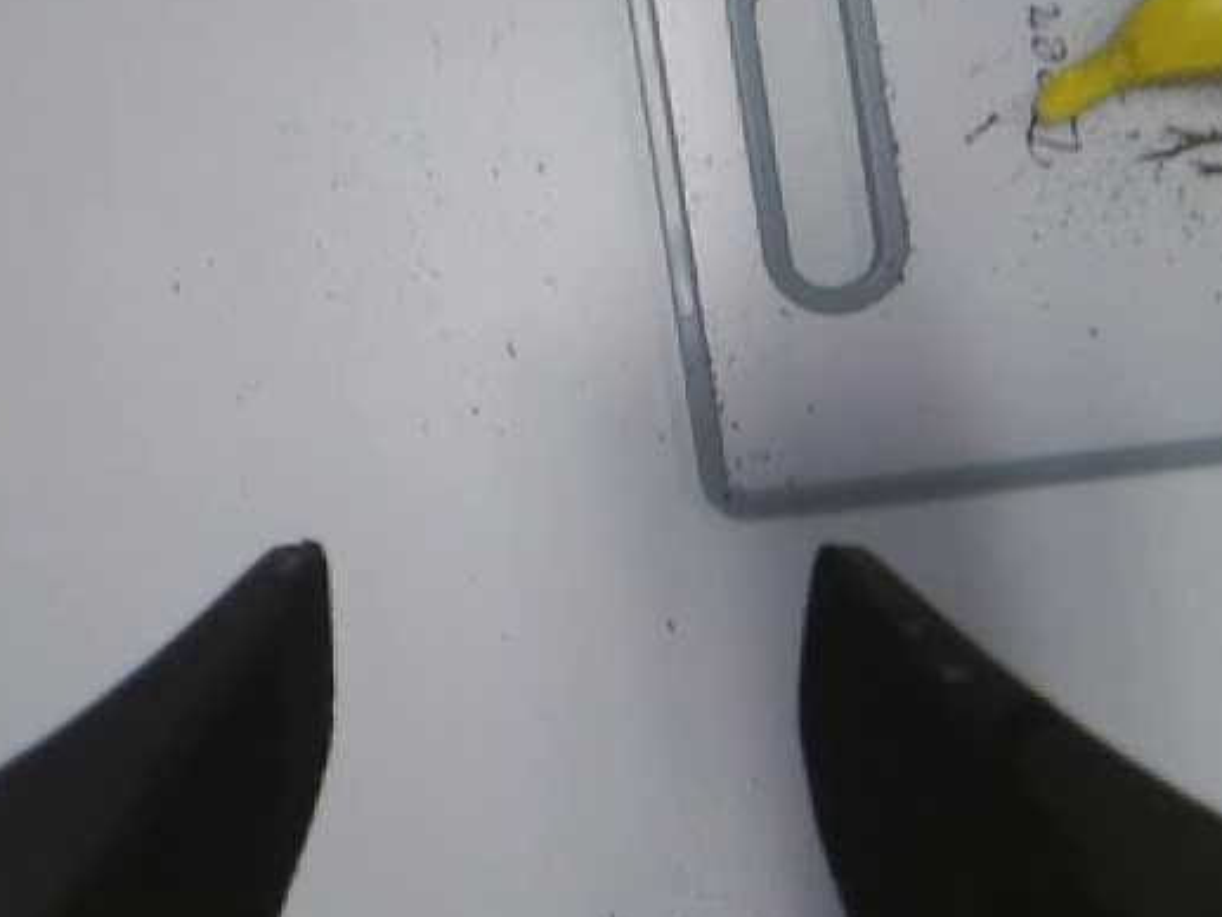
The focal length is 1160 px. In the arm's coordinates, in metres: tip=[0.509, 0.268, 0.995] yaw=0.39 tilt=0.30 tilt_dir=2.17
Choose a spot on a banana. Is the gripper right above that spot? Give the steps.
Banana: pixel (1213, 20)
Where the gripper would land: (604, 387)
Error right in the picture ≈ 0.151 m
Error up in the picture ≈ 0.100 m
Picture right, in the arm's axes = (cos(yaw), sin(yaw)) = (cos(0.39), sin(0.39)) = (0.925, 0.380)
Picture up, in the arm's axes = (-sin(yaw), cos(yaw)) = (-0.380, 0.925)
Move = error right × picture right + error up × picture up = 0.151 × (0.925, 0.380) + 0.100 × (-0.380, 0.925) = (0.102, 0.150) m
Goal = tip + move = (0.509, 0.268) + (0.102, 0.150) = (0.611, 0.418) m
Length of the move = √(0.102² + 0.150²) = 0.181 m
Lined up (within 0.02 m)? 0.181 ≥ 0.02, so no
